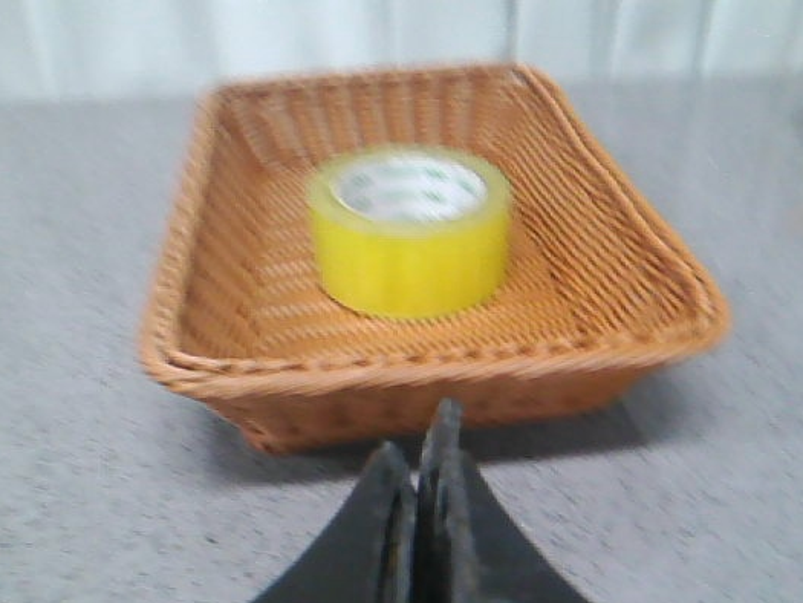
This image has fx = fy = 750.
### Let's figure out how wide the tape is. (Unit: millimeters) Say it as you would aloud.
one hundred two millimetres

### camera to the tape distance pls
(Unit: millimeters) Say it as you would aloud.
three hundred seventy-three millimetres

